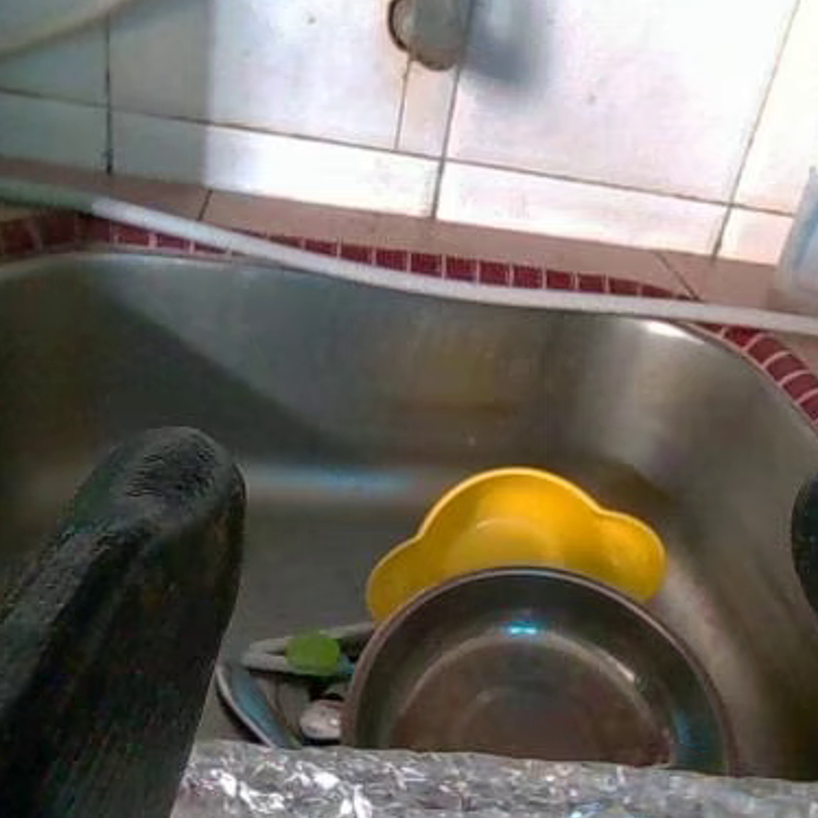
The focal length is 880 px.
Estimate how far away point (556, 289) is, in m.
0.49
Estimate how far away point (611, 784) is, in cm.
17.8
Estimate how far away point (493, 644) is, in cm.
40.7
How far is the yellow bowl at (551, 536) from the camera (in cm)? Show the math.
Physical size ≈ 12.8 cm
Edges: (392, 549), (652, 529)
Size in the image = sqrt((652 - 392)^2 + (549 - 529)^2) = 261 px
Distance from the camera = focal length * physical size / size in the image = 880 * 12.8 / 261 = 43.2 cm
